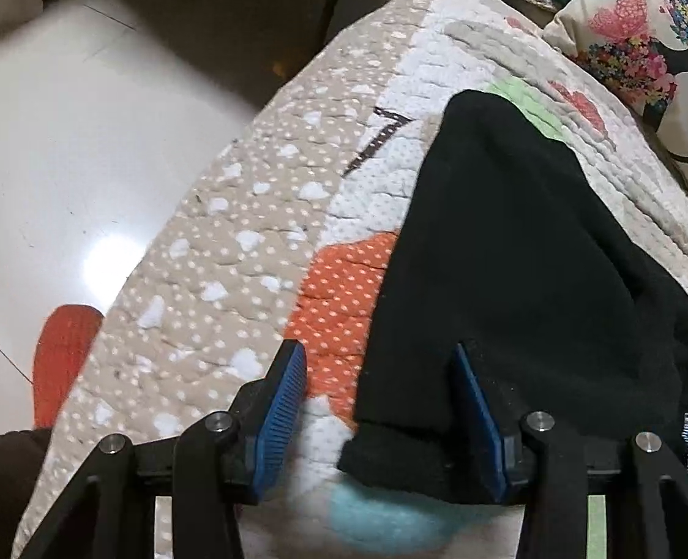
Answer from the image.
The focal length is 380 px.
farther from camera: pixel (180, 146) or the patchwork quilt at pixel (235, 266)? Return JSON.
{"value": "pixel (180, 146)"}
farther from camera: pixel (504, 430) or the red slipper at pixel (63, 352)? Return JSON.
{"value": "red slipper at pixel (63, 352)"}
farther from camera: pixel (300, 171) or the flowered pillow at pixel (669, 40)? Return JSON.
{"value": "flowered pillow at pixel (669, 40)"}
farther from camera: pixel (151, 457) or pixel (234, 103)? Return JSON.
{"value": "pixel (234, 103)"}
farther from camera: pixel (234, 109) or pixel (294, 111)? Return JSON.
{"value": "pixel (234, 109)"}
